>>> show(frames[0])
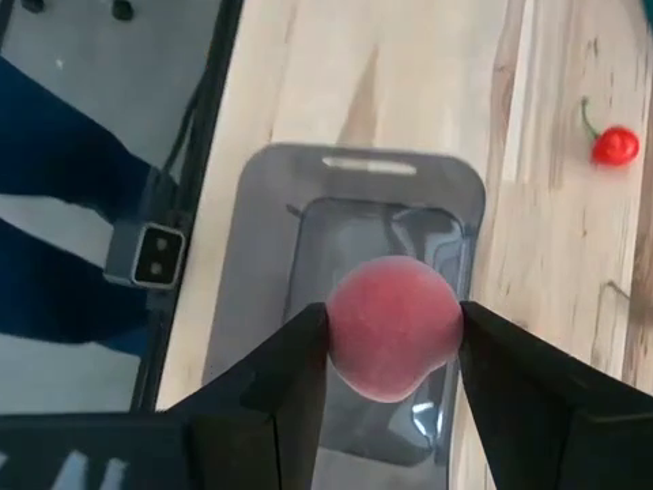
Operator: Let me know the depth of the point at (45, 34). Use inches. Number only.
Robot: 65.3
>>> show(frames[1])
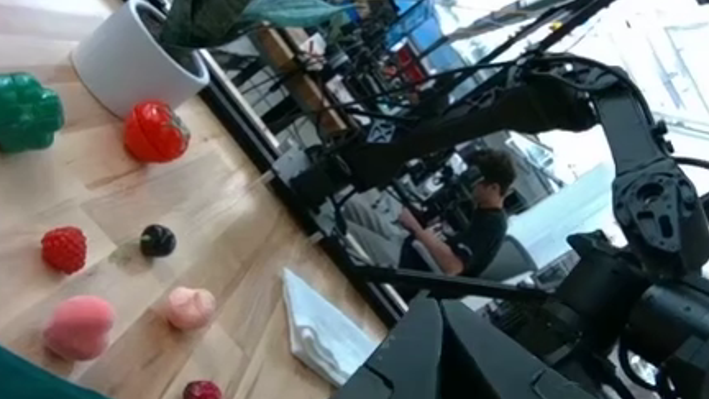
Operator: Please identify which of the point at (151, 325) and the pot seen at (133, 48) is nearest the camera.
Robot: point at (151, 325)
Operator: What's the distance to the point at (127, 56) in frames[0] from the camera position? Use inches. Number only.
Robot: 60.6
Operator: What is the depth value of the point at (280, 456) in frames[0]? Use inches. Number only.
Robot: 2.5
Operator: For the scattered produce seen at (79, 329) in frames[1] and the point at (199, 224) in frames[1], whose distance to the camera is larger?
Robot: point at (199, 224) in frames[1]
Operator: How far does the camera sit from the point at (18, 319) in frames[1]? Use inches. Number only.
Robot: 11.0
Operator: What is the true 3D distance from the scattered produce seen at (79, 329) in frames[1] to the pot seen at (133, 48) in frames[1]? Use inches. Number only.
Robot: 11.4
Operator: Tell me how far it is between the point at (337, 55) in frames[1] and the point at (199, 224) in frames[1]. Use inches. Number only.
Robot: 54.6
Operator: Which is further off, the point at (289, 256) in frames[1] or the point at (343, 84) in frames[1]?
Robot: point at (343, 84) in frames[1]
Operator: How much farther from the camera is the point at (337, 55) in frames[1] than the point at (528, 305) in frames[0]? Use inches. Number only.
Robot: 59.9
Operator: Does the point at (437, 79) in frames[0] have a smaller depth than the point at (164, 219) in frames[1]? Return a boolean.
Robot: True
